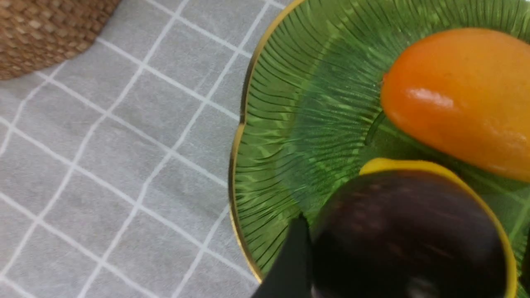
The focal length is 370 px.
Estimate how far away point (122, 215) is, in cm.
23.0
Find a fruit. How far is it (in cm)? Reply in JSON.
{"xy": [455, 90], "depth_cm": 17.3}
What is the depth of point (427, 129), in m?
0.183
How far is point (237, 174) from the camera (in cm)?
19.6
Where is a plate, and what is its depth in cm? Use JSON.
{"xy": [315, 128], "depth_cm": 23.3}
